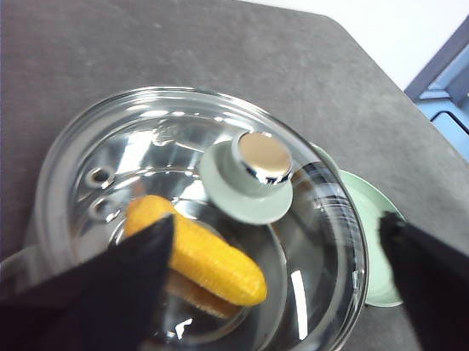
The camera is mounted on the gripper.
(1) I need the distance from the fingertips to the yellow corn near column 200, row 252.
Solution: 18.4 cm
